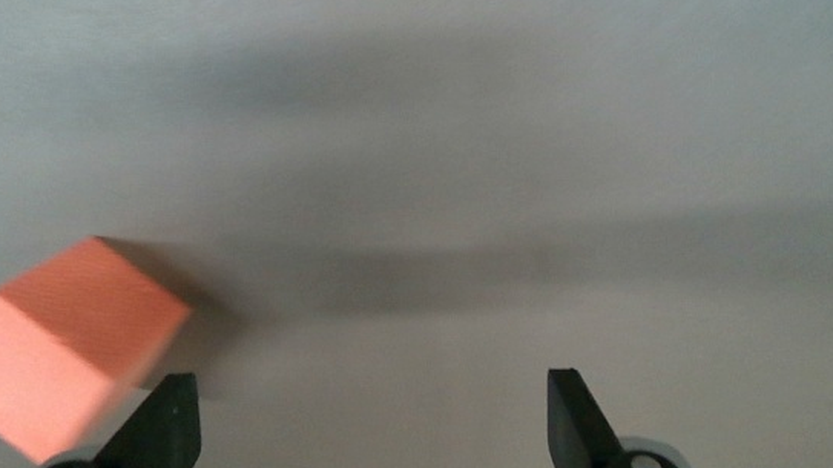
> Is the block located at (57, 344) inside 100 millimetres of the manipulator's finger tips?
no
